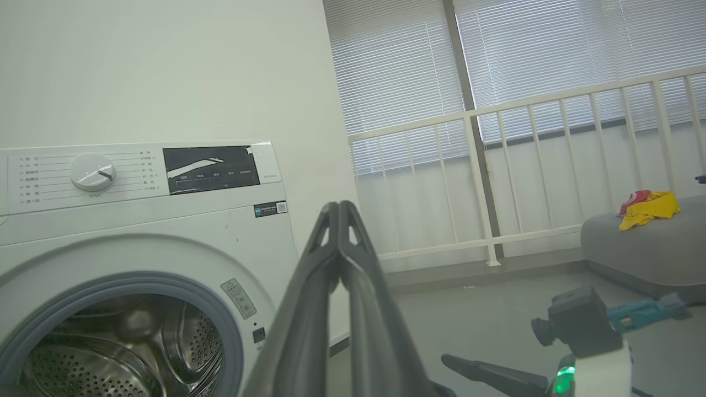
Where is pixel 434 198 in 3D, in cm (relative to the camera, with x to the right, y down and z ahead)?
(55.1, 5.3, 177.1)

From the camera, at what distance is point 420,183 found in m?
1.78

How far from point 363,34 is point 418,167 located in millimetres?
952

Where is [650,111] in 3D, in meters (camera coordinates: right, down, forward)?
(1.667, -0.442, 1.403)

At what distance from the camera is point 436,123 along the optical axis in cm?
171.3

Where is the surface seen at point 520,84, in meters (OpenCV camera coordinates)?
(1.011, -0.635, 1.573)

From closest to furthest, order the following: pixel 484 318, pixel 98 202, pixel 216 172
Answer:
pixel 98 202 → pixel 216 172 → pixel 484 318

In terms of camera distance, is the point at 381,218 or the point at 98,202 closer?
the point at 98,202

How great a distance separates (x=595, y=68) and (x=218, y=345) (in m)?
2.15

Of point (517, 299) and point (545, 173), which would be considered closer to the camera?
point (517, 299)

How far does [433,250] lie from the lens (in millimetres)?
1798

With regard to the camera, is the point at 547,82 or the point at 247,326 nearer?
the point at 247,326

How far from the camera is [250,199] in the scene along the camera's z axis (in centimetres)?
51.5

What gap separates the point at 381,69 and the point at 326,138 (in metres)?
0.81

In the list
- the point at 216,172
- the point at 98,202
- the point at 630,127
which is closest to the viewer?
the point at 98,202

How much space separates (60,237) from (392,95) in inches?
67.36

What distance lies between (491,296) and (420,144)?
975mm

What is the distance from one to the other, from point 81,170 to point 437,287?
172.6cm

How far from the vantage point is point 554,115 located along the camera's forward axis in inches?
60.49

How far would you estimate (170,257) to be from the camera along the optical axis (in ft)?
1.45

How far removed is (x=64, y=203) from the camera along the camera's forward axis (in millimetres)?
364

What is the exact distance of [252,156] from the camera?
0.54 meters

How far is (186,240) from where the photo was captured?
1.497ft
